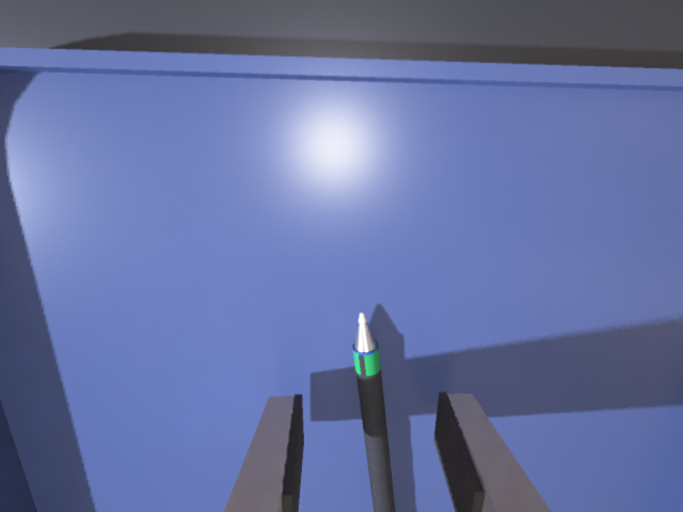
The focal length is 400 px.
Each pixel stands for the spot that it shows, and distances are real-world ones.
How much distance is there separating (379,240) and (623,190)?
6.2 centimetres

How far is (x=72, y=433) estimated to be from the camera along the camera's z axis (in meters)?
0.122

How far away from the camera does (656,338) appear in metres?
0.116

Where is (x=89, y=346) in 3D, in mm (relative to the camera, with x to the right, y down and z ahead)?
(-70, 25, 111)

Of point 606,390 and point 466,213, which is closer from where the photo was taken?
point 466,213

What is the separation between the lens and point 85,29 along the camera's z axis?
8.8 cm

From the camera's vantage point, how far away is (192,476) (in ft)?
0.423

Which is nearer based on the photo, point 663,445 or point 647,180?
point 647,180

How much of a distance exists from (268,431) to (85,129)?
8.2 centimetres

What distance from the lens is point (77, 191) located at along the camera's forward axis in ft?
0.317

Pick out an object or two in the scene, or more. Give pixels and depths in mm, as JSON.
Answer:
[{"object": "tray", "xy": [312, 226], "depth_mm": 101}, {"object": "pen", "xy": [374, 417], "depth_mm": 114}]

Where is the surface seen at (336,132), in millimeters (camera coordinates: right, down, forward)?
(-1, -29, 94)

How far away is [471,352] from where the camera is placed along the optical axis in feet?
0.381

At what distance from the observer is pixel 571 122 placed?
0.310ft

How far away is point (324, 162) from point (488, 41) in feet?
0.150

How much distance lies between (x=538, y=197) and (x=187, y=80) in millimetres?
88

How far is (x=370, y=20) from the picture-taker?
89 mm
